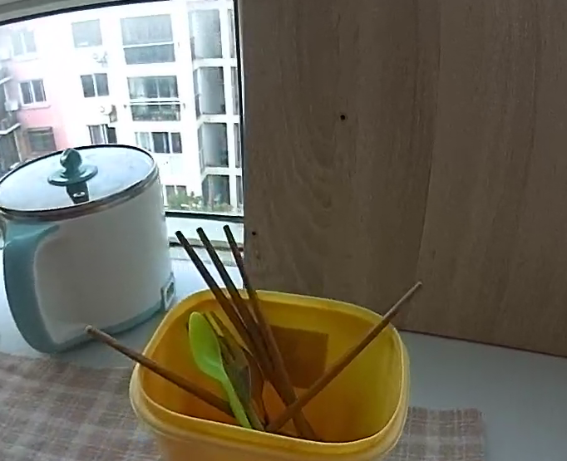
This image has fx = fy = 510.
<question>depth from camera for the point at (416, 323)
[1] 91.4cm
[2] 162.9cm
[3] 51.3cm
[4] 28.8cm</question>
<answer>3</answer>
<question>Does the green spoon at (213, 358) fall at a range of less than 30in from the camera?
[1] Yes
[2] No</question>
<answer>1</answer>
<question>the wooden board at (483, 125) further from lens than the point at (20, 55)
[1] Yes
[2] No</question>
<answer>2</answer>
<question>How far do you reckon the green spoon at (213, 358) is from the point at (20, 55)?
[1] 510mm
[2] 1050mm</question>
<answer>1</answer>
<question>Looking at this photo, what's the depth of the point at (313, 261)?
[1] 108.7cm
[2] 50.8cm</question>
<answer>2</answer>
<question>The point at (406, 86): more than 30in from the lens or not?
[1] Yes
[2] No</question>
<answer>2</answer>
